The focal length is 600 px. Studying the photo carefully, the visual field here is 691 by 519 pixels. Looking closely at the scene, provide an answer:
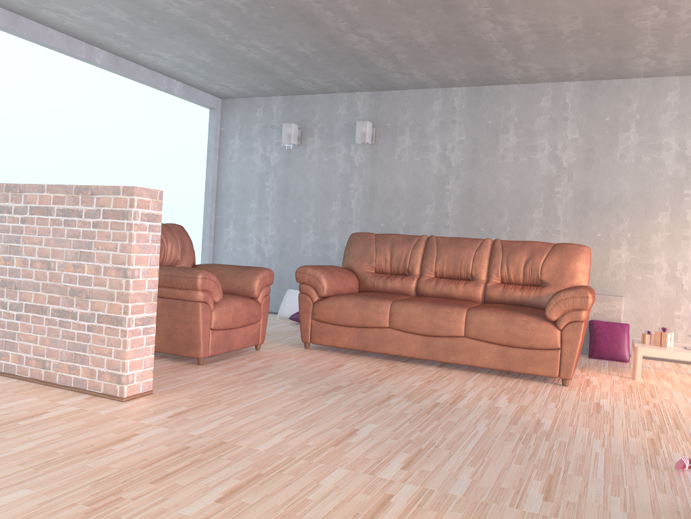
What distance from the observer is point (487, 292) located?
15.4ft

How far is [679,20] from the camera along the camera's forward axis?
4.00m

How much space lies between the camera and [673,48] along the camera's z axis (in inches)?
178

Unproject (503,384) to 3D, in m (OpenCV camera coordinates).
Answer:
(1.02, 0.81, 3.86)

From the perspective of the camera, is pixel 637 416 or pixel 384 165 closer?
pixel 637 416

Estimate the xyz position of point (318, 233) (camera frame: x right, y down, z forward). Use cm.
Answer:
(-30, -29, 659)

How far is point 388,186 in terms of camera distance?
626cm

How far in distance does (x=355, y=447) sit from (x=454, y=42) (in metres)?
3.42

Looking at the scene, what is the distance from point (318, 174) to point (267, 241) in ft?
3.21

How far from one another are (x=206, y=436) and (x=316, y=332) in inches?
85.4

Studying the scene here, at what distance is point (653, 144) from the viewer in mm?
5256

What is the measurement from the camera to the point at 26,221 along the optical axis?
3222 mm

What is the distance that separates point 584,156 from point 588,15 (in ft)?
5.63

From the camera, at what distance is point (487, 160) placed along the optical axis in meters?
5.84

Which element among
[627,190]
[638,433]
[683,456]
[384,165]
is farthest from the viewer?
[384,165]

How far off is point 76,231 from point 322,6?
2.28 metres

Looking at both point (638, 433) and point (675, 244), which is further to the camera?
point (675, 244)

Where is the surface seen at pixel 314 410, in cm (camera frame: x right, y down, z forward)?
(-16, 76, 300)

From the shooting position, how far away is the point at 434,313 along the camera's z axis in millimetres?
4248

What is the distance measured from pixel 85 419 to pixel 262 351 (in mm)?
1925

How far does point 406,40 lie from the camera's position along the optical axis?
4707mm

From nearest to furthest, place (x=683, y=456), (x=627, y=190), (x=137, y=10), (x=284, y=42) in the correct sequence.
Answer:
(x=683, y=456), (x=137, y=10), (x=284, y=42), (x=627, y=190)

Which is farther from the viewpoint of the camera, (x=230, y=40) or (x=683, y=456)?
(x=230, y=40)
